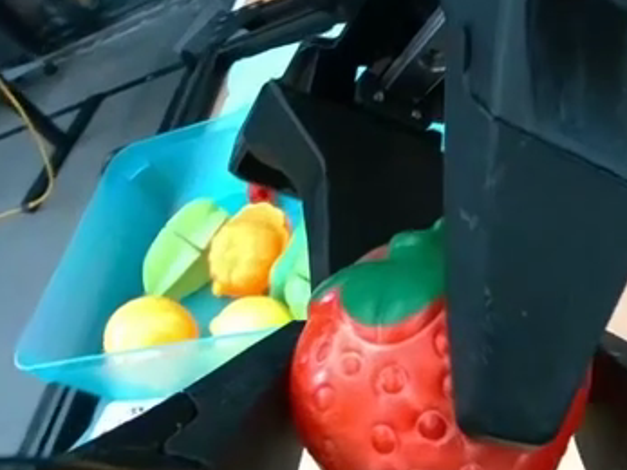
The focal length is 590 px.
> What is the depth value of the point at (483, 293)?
6.2 cm.
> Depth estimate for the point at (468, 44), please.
6.3 cm.
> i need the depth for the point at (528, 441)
6.7 cm.
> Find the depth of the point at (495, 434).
6.7 cm.
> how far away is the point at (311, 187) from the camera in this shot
12.2 cm.
